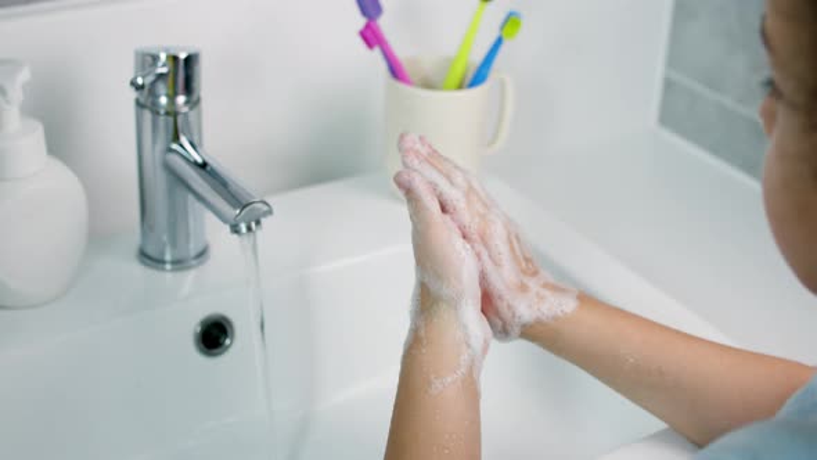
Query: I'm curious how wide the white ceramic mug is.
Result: 8 centimetres
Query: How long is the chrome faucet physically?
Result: 17 centimetres
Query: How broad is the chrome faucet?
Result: 6 centimetres
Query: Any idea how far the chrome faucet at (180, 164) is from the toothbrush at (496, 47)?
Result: 29 centimetres
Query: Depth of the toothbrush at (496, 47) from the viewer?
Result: 139 centimetres
